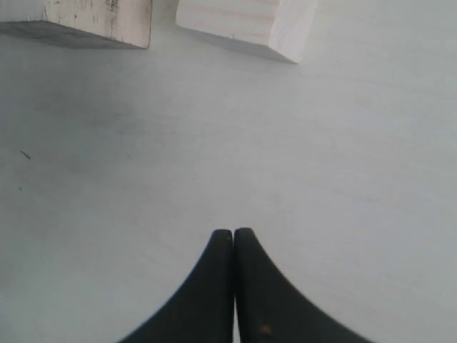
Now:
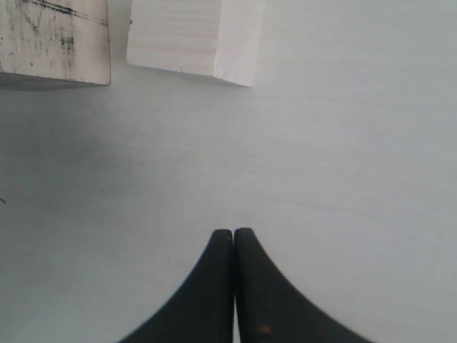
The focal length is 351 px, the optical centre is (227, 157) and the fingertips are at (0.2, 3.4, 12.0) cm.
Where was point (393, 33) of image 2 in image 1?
out of view
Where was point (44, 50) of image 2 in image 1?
[89, 3]
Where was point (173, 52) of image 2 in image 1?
[227, 16]
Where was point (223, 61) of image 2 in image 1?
[279, 30]
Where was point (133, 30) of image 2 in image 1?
out of view
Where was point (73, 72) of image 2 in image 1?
[114, 30]
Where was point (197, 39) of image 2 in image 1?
[255, 4]
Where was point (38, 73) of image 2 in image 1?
[80, 27]
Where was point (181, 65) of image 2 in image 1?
[233, 31]
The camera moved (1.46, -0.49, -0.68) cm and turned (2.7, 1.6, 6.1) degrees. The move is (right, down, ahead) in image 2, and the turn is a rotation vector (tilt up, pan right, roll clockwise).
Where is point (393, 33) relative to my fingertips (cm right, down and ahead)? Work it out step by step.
Match in image 1: out of view, so can't triangulate
Estimated depth ≈ 17.0 cm
Right of the camera ≈ 7.9 cm
Down from the camera ≈ -5.9 cm
Offset = (right, down, depth) − fingertips = (7.9, -5.9, 17.0) − (0.2, 3.4, 12.0) = (7.7, -9.3, 5.0) cm
Would closing now pinch that exact spot? no
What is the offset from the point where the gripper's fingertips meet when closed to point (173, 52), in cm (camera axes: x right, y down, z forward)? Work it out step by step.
Match in image 1: (227, 16)
Lens distortion: small
With the camera's turn undone = (227, 16) rotated by (-2.7, -1.6, -6.1) degrees = (203, 36)
Shift in x = 203 − 173 = 30 px
Pixels from centre = 203 − 227 = -24 px
Depth = (focal length × move right − pixels from centre × move ahead) ÷ shift = (351 × 1.46 − (-24) × (-0.68)) ÷ 30 = (512.46 − 16.32) ÷ 30 = 496.14 ÷ 30 = 16.5 cm
Right of the camera = (x − centre x) × depth ÷ focal length = (173 − 227) × 16.5 ÷ 351 = -2.5 cm
Down from the camera = (y − centre y) × depth ÷ focal length = (52 − 157) × 16.5 ÷ 351 = -4.9 cm
Offset = (right, down, depth) − fingertips = (-2.5, -4.9, 16.5) − (0.2, 3.4, 12.0) = (-2.7, -8.3, 4.5) cm
Would closing now pinch that exact spot? no
